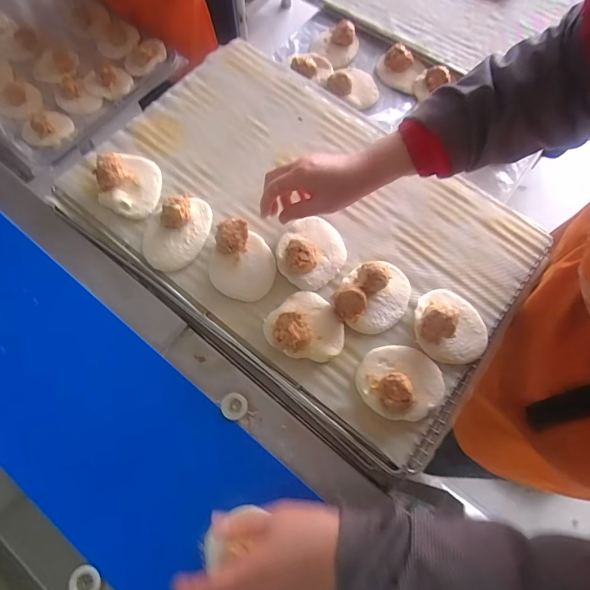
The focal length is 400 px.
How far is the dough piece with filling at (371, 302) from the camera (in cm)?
50.2
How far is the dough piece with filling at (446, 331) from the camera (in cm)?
49.1
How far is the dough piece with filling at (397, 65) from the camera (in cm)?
72.0
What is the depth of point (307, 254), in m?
0.507
